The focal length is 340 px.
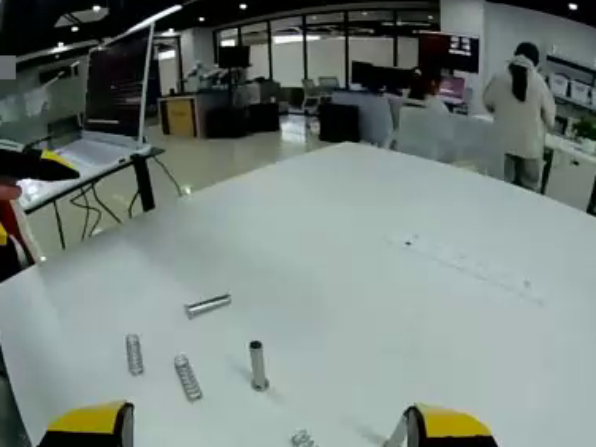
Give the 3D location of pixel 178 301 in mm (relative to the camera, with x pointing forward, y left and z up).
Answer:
(407, 155, -100)

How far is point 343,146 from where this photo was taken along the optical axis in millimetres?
1186

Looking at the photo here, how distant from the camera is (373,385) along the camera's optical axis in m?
0.29

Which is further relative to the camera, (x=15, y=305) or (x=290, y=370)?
(x=15, y=305)

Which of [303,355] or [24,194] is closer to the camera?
[303,355]

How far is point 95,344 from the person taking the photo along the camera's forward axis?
1.073ft

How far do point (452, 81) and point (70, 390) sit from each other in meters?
3.55

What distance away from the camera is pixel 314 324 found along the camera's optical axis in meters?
0.38

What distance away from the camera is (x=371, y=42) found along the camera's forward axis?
18.587 ft

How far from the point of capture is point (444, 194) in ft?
2.55

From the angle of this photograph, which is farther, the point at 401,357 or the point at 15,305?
the point at 15,305

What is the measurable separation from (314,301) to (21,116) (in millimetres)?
6681

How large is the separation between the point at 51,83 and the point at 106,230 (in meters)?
6.34

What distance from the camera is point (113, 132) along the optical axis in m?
0.61

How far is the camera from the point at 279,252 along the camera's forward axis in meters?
0.52

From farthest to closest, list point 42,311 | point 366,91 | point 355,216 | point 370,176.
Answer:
point 366,91 > point 370,176 > point 355,216 > point 42,311

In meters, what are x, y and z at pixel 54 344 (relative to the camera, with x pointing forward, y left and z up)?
(0.318, 0.302, -0.144)

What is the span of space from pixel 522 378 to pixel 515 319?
0.11 metres

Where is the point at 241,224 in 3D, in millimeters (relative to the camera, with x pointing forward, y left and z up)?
(610, 102, -1)

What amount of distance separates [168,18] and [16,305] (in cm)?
680.9

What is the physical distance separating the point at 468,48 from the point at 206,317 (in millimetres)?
3421

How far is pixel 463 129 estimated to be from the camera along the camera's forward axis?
1192mm

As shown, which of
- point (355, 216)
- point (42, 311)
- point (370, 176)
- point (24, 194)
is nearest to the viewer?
point (42, 311)
